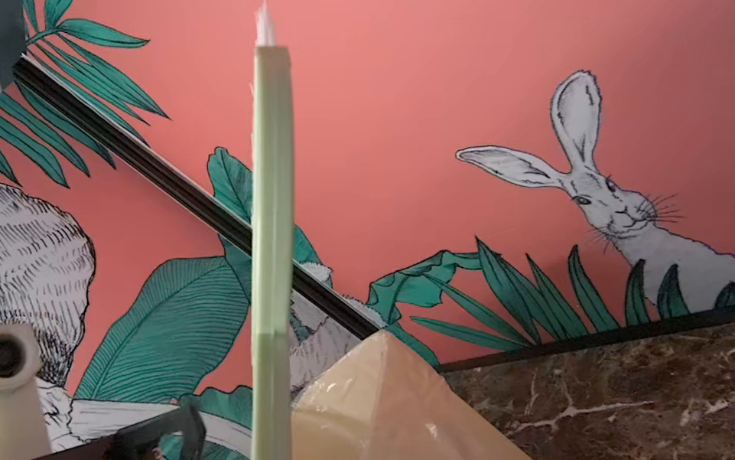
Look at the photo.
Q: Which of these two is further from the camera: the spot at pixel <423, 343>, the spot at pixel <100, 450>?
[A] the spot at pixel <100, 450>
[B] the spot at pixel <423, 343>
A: B
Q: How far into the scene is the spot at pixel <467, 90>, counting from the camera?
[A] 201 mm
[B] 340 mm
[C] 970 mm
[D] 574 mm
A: D
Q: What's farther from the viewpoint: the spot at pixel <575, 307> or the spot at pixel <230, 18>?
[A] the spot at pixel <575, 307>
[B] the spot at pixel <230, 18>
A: A
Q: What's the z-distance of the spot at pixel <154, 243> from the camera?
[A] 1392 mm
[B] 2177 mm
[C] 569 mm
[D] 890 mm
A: D
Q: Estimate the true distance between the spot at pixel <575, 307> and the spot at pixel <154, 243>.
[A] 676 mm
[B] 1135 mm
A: A
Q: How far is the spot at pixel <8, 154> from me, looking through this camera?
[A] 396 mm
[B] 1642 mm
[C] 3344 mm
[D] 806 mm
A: D
